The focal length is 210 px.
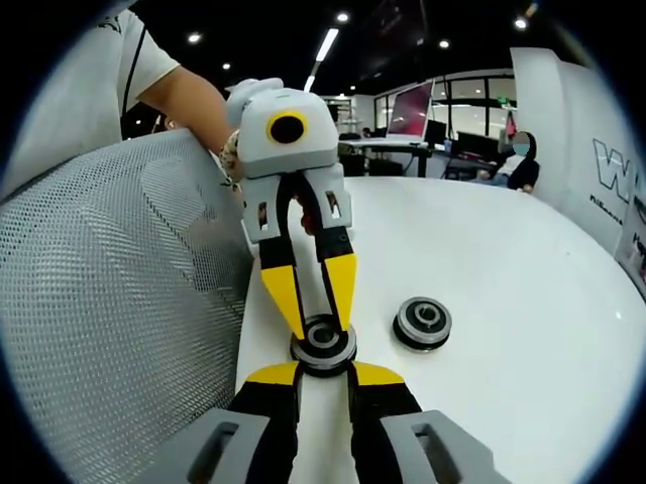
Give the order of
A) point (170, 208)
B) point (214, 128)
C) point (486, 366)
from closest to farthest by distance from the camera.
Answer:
1. point (486, 366)
2. point (170, 208)
3. point (214, 128)

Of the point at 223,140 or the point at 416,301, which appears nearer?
the point at 416,301

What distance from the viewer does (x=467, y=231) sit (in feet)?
0.92

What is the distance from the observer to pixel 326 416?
99 millimetres

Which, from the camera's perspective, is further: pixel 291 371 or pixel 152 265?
pixel 152 265

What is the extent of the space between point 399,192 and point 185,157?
0.41 m

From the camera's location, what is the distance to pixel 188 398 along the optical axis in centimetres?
9.1

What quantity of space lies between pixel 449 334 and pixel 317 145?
16.2 cm

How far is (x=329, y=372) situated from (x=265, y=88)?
0.21 m

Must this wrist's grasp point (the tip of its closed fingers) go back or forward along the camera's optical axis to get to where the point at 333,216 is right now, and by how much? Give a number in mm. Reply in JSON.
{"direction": "forward", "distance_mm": 25}

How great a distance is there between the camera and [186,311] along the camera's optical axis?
136 millimetres

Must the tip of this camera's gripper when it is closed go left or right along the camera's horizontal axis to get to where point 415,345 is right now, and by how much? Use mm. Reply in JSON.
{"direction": "right", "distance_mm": 58}

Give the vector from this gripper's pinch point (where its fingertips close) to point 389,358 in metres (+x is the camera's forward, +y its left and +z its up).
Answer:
(0.004, -0.039, -0.009)

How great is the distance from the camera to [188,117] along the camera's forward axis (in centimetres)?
20.1

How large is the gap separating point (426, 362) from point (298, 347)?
0.290ft

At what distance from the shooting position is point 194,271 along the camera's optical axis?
163 millimetres

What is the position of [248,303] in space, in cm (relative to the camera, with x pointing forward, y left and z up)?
(18.0, 6.9, -4.2)

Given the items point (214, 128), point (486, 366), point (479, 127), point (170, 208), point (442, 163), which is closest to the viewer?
point (486, 366)

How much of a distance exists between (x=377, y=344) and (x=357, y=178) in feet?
1.59

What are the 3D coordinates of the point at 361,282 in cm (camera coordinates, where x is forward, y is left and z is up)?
(19.7, -3.4, -2.5)

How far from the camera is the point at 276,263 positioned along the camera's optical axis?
133 millimetres

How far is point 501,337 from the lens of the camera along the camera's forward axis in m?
0.12

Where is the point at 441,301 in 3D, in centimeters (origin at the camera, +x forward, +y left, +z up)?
(16.8, -10.4, -4.1)

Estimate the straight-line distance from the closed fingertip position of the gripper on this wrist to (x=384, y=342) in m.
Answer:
0.04

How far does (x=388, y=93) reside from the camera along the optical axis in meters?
3.42

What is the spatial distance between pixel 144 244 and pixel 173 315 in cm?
5.8

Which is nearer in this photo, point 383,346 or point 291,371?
point 291,371
